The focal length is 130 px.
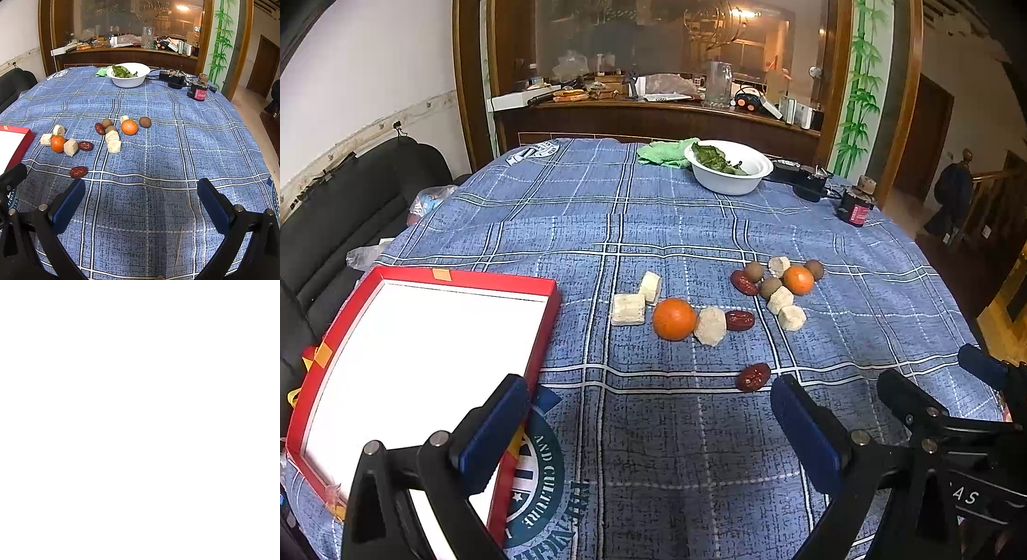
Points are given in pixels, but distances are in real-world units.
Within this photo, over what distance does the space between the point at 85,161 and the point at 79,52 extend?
60.0 centimetres

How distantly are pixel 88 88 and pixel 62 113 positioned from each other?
3.90 inches

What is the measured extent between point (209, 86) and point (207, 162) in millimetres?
230

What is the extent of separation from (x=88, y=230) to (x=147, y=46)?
0.584 metres

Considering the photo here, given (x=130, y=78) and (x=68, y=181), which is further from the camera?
(x=130, y=78)

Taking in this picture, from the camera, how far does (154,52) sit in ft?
1.370

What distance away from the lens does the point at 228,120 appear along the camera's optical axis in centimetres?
19.6

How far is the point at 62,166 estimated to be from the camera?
0.139 meters

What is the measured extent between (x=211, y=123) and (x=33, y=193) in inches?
11.18

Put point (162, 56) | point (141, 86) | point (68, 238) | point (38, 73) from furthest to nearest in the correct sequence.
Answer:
point (38, 73)
point (162, 56)
point (141, 86)
point (68, 238)

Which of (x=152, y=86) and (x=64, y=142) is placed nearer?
(x=64, y=142)

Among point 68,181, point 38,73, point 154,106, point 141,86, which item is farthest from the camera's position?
point 38,73

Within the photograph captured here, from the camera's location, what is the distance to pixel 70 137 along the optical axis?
17.1 cm

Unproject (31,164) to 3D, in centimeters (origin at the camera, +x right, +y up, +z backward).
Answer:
(-14.8, -3.2, -13.2)

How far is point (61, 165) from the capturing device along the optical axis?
14.0 centimetres

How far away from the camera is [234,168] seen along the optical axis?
14.0 cm

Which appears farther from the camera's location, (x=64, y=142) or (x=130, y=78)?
(x=130, y=78)

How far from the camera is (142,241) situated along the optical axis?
3.55 inches

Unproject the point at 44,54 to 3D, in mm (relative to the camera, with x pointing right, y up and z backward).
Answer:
(-631, 567, -562)

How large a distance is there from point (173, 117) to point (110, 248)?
0.650 feet

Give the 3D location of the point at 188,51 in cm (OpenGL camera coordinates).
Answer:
(17.1, 31.6, -37.3)

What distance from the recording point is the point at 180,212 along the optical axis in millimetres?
109

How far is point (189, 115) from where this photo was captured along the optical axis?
0.214 m
